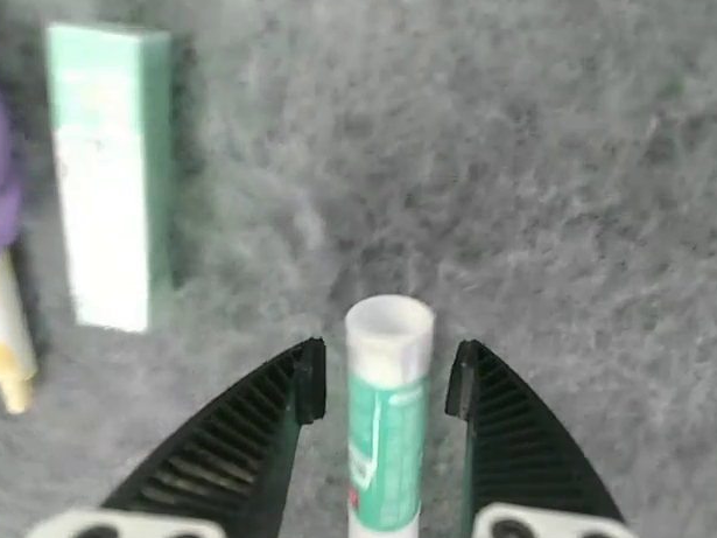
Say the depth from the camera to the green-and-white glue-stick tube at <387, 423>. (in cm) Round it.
13cm
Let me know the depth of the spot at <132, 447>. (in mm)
153mm
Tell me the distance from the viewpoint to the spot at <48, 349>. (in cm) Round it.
14cm
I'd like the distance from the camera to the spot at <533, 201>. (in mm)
120mm
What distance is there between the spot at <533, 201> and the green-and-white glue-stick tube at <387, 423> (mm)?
62mm
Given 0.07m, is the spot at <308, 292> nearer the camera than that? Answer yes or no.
no
